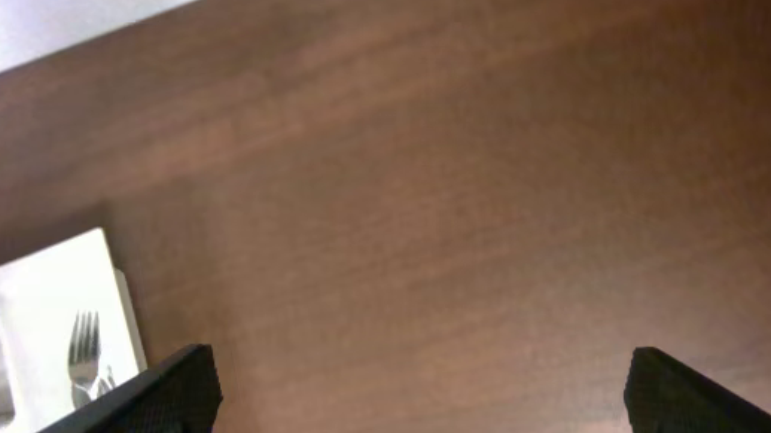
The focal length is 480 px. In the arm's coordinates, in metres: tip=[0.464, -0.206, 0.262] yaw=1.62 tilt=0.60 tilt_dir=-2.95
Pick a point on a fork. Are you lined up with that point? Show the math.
Fork: pixel (85, 334)
Going straight down, the gripper lands at: (454, 299)
Gap right in the image ≈ -0.274 m
Gap up in the image ≈ -0.028 m
Image right, in the arm's axes = (cos(yaw), sin(yaw)) = (cos(1.62), sin(1.62)) = (-0.049, 0.999)
Image up, in the arm's axes = (-sin(yaw), cos(yaw)) = (-0.999, -0.049)
Move = gap right × image right + gap up × image up = -0.274 × (-0.049, 0.999) + (-0.028) × (-0.999, -0.049) = (0.041, -0.272) m
New position = tip + move = (0.464, -0.206) + (0.041, -0.272) = (0.505, -0.478) m
Distance to move = √(0.041² + (-0.272)²) = 0.275 m
Lined up (within 0.02 m)? 0.275 ≥ 0.02, so no
